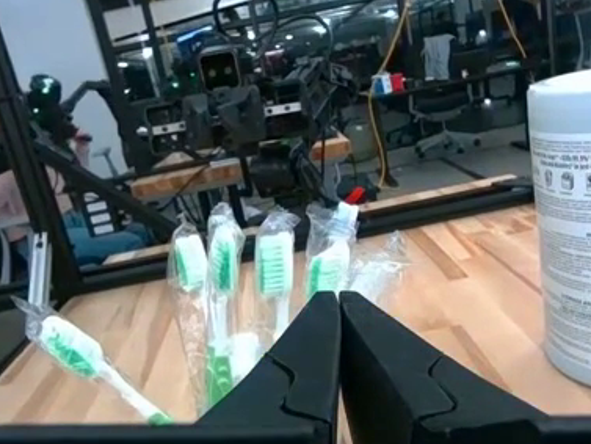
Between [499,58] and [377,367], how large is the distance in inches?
192.39

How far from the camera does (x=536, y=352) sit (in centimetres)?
41.5

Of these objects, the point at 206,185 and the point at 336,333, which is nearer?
the point at 336,333

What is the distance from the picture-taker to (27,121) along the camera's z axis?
71.3cm

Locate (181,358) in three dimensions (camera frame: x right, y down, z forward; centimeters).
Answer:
(-11.8, 14.0, 52.4)

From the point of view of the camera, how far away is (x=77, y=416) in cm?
45.8

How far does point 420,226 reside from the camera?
0.769 m

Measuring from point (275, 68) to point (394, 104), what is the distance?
424.3 cm

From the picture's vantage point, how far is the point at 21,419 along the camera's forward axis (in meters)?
0.471

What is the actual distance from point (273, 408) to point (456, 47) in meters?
4.878

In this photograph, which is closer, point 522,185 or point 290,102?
point 290,102

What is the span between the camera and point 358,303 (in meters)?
0.101

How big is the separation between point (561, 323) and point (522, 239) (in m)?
0.299

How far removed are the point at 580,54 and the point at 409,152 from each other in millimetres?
1707

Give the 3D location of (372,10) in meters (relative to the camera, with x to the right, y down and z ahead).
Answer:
(0.686, -1.891, 4.589)

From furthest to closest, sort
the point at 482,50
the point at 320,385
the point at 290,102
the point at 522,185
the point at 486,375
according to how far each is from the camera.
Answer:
the point at 482,50 → the point at 522,185 → the point at 290,102 → the point at 486,375 → the point at 320,385

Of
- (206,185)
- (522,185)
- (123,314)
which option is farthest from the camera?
(206,185)

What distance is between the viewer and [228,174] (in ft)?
5.671

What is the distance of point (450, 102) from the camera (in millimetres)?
4632

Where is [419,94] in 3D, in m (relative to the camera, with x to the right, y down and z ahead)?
(1.103, -1.132, 4.574)

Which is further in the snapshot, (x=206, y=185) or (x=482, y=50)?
(x=482, y=50)

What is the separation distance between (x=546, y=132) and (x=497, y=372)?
189 millimetres

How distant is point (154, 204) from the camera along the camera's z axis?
176.4 centimetres
